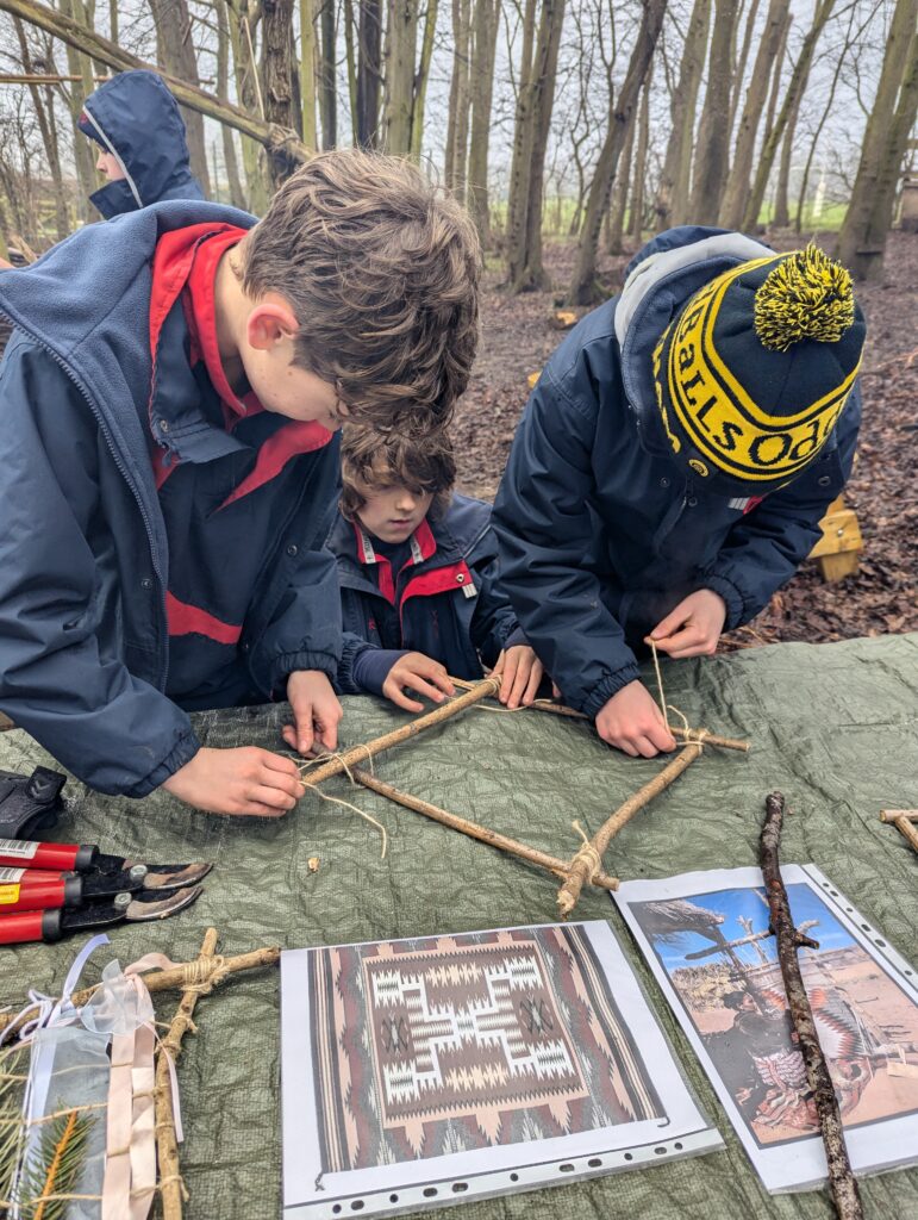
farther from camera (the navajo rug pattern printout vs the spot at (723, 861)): spot at (723, 861)
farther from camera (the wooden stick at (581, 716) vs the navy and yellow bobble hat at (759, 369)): wooden stick
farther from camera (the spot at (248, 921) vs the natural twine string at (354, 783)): natural twine string at (354, 783)
